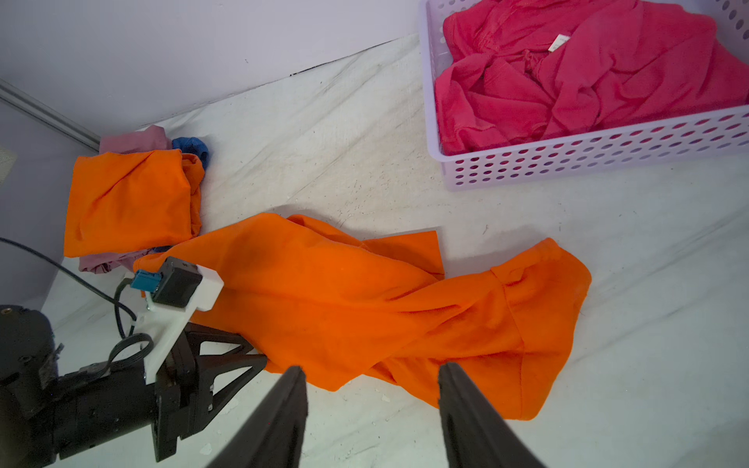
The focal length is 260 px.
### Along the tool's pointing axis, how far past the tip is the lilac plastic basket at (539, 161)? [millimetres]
211 mm.

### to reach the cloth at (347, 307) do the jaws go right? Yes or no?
No.

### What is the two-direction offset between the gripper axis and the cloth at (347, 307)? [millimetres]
Left 28 mm / down 124 mm.

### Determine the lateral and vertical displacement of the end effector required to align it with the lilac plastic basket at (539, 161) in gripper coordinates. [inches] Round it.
Right 7 in / up 1 in.

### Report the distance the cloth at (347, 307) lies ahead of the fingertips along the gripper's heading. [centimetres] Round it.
17 cm.

